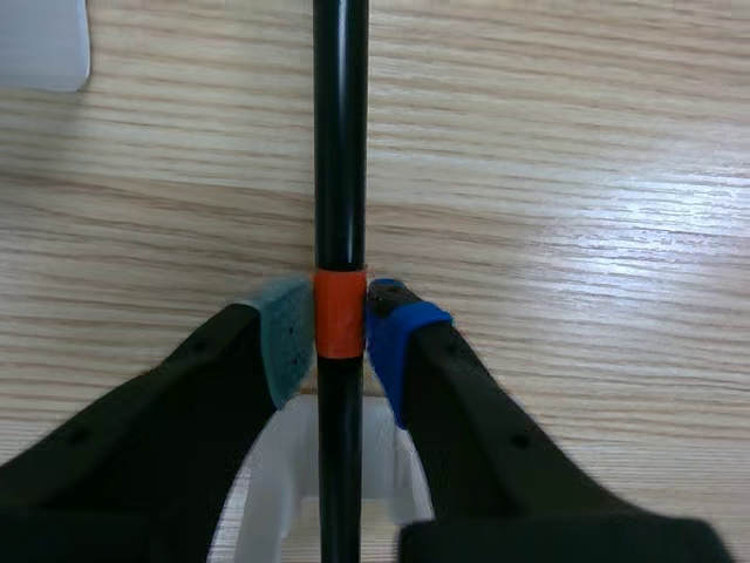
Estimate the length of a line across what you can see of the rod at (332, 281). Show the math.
Real size ≈ 1.3 cm
Edges: (314, 281), (366, 281)
Size in pixels = 366 − 314 = 52 px
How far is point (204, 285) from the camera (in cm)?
13.6
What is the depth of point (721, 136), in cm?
13.4
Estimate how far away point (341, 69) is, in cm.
9.9
